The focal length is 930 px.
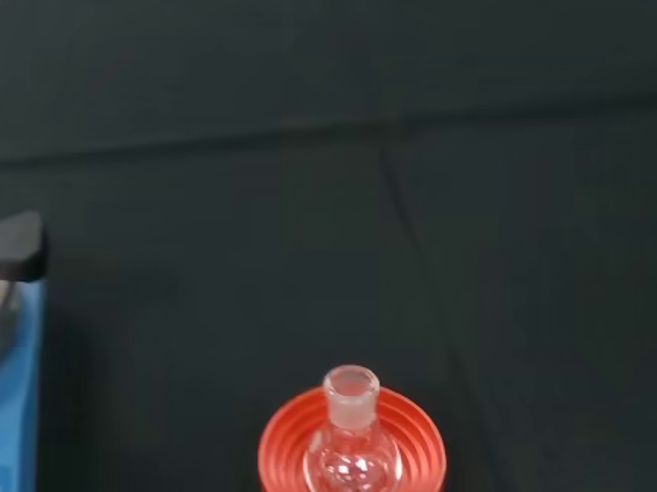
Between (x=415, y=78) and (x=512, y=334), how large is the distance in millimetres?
295

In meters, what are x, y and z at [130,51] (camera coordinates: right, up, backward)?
(-0.181, 0.179, -0.844)

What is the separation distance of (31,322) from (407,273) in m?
0.25

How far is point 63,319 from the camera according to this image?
0.61 meters

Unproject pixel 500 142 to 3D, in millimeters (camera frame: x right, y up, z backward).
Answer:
(136, 82, -744)

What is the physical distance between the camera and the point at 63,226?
0.67 metres

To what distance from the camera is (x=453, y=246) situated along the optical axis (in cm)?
65.8

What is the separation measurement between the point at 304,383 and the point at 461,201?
20.4 cm

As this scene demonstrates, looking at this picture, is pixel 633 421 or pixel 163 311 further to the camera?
pixel 163 311

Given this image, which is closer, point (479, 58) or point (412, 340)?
point (412, 340)

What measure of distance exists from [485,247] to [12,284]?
31.9 centimetres

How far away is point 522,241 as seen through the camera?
2.171 feet

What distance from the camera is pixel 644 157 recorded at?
28.74 inches

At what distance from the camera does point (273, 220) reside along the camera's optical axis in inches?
26.63

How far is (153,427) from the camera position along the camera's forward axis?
0.55 metres

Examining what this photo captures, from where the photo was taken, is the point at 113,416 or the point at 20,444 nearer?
the point at 20,444

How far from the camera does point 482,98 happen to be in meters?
0.79

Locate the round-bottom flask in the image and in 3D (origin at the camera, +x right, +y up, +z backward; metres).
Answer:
(348, 453), at (0.010, -0.103, -0.467)
